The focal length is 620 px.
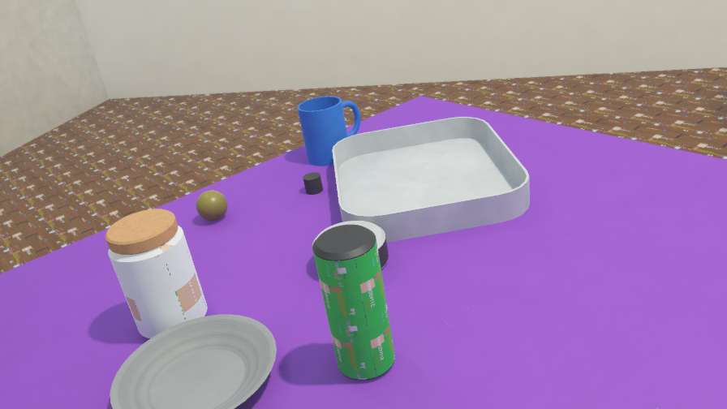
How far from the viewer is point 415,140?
99.8 centimetres

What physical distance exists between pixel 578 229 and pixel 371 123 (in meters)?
0.507

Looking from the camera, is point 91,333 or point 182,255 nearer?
point 182,255

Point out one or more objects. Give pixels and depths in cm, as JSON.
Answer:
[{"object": "mug", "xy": [324, 127], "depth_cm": 95.9}, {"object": "plate", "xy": [196, 365], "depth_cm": 59.6}, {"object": "tray", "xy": [429, 178], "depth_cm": 88.8}, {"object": "cylinder", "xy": [312, 183], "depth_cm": 89.5}]

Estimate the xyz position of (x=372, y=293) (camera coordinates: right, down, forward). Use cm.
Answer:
(0.8, 7.3, 51.1)

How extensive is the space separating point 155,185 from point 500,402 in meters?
2.513

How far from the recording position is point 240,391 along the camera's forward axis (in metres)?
0.549

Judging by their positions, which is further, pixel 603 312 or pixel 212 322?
pixel 212 322

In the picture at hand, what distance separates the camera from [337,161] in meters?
0.966

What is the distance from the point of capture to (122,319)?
69.2 centimetres

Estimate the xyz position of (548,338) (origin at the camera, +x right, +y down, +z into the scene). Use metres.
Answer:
(0.167, 0.122, 0.563)

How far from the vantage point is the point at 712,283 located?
597 mm

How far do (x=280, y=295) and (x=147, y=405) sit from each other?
0.185m

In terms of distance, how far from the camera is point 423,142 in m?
1.001

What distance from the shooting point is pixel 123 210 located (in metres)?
2.588

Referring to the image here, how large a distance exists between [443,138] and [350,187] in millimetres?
196

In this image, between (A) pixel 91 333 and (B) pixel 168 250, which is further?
(A) pixel 91 333

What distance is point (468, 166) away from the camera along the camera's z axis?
90.2 centimetres
